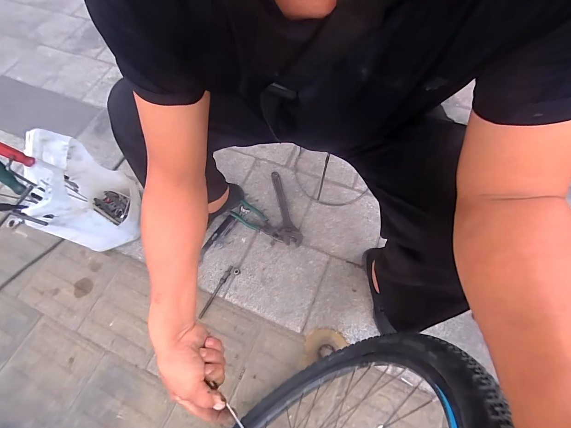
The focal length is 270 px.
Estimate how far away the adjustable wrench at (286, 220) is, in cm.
92.3
